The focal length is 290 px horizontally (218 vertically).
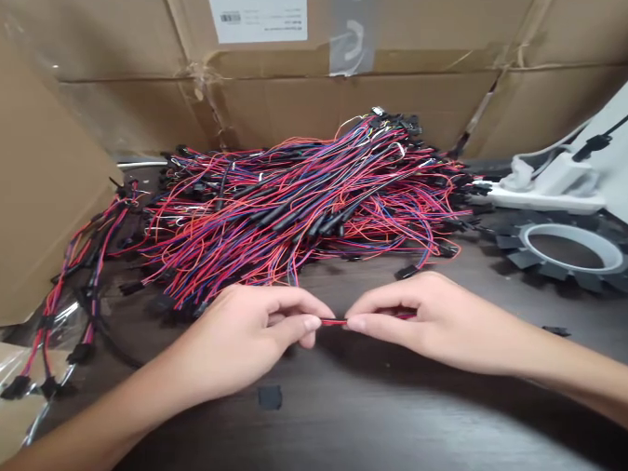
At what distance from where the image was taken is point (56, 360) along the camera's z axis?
0.242 m

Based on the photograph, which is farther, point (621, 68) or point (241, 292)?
point (621, 68)

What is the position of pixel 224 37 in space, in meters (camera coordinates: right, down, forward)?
(-0.100, -0.290, 0.313)

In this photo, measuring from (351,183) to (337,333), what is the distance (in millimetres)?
191

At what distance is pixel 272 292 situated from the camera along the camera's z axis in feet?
0.641

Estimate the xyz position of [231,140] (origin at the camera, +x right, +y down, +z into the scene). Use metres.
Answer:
(-0.131, -0.198, 0.450)

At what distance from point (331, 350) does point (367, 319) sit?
0.221 ft

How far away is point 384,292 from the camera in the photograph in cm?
20.7

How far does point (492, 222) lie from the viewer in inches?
14.15

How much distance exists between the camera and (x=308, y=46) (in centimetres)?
31.7

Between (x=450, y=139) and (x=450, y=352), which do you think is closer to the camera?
(x=450, y=352)

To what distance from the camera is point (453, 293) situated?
18.8 centimetres

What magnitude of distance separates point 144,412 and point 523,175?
46.6cm

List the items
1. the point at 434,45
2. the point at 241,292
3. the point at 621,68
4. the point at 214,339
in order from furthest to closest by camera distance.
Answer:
1. the point at 621,68
2. the point at 434,45
3. the point at 241,292
4. the point at 214,339

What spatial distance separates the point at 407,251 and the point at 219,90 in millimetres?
360

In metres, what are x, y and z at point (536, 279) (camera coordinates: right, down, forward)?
(0.225, 0.059, 0.314)

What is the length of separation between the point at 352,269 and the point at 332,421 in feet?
0.550

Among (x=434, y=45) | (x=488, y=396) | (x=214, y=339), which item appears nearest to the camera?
(x=214, y=339)

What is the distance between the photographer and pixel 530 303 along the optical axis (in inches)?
11.47

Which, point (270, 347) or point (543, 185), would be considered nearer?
point (270, 347)

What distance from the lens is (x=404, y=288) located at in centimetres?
19.9

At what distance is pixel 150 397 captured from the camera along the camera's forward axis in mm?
148

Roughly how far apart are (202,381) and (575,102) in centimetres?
56.5
